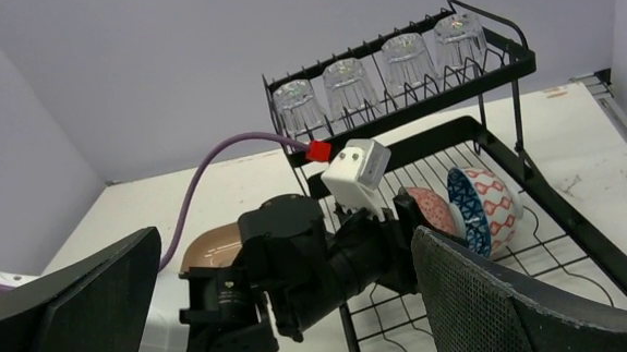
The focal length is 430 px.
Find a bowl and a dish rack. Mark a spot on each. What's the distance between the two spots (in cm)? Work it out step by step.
Bowl: pixel (485, 206), depth: about 46.0 cm
Dish rack: pixel (557, 247), depth: about 49.4 cm
Offset in the image plane: about 11.3 cm
Depth offset = 49.4 - 46.0 = 3.4 cm
Total distance = sqrt(offset in the image plane^2 + depth offset^2) = sqrt(11.3^2 + 3.4^2) = 11.8 cm
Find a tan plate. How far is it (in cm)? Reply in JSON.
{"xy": [216, 247], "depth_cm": 73.1}
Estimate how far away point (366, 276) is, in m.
0.382
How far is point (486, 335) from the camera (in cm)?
9.2
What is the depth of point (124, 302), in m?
0.115
